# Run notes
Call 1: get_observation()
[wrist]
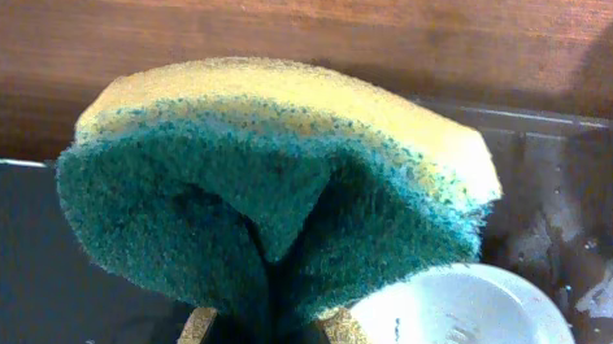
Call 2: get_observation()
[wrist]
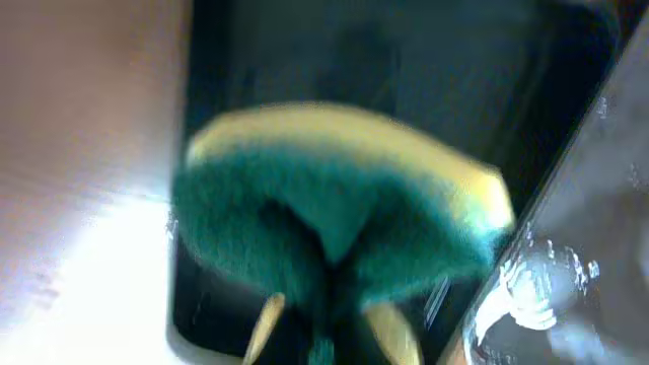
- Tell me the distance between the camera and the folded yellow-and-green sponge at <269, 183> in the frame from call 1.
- About 6.5 centimetres from the camera.
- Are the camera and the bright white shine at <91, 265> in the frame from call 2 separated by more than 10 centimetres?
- Yes.
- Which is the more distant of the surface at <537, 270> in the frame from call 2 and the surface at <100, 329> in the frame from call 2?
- The surface at <100, 329> in the frame from call 2, it's more distant.
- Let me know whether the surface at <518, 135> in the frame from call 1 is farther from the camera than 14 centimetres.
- Yes.
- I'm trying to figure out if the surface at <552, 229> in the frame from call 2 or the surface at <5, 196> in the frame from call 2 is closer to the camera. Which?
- The surface at <552, 229> in the frame from call 2, by the look of it.
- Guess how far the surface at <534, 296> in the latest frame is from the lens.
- The camera is 24.0 centimetres from the surface at <534, 296> in the latest frame.
